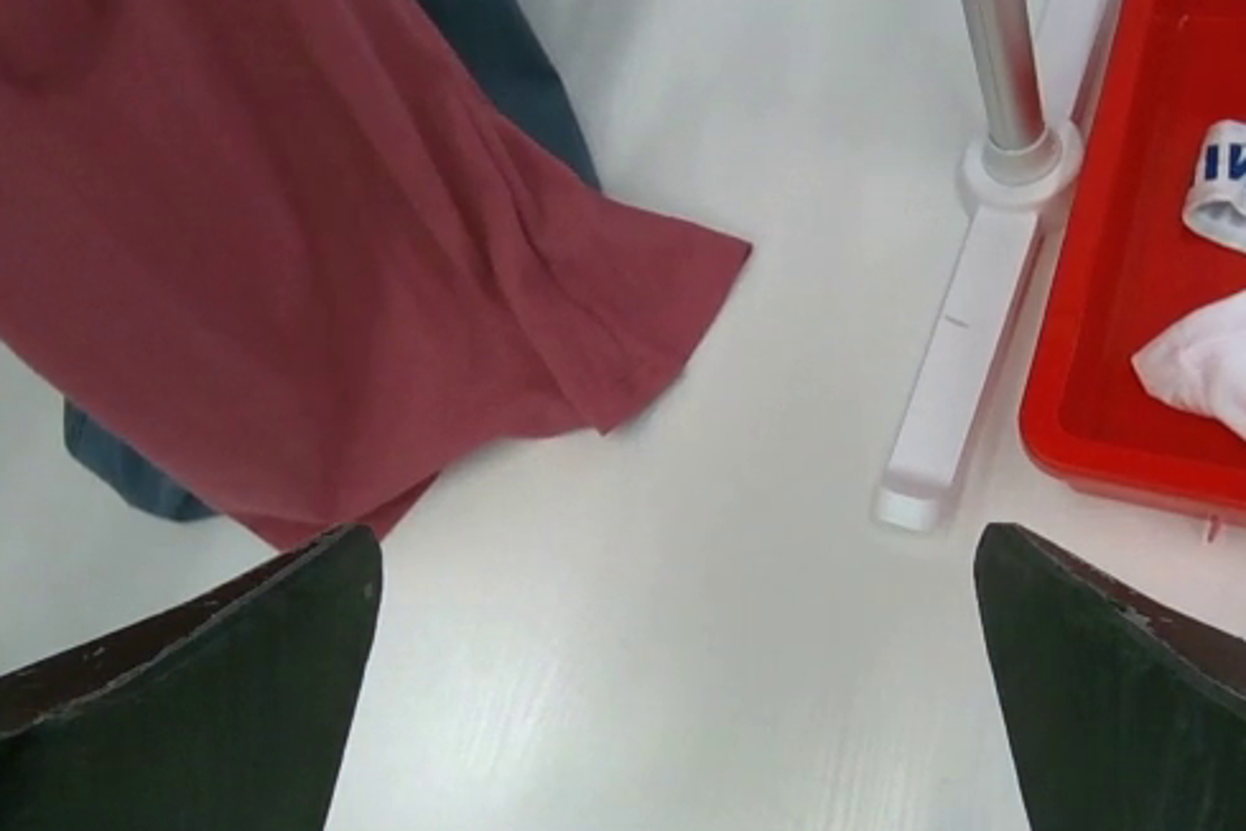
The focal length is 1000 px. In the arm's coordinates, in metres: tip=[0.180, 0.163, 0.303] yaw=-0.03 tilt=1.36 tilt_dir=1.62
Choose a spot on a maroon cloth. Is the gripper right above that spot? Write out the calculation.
Maroon cloth: at (194, 156)
Where the gripper would land: (916, 779)
Gap right in the image ≈ -0.242 m
Gap up in the image ≈ 0.222 m
Image right, in the arm's axes = (cos(yaw), sin(yaw)) = (cos(-0.03), sin(-0.03)) = (1.000, -0.030)
Image up, in the arm's axes = (-sin(yaw), cos(yaw)) = (0.030, 1.000)
Move = gap right * image right + gap up * image up = -0.242 * (1.000, -0.030) + 0.222 * (0.030, 1.000) = (-0.235, 0.229) m
Goal = tip + move = (0.180, 0.163) + (-0.235, 0.229) = (-0.055, 0.392) m
Distance to move = sqrt((-0.235)^2 + 0.229^2) = 0.328 m
Lined up (within 0.02 m)? 0.328 >= 0.02, so no
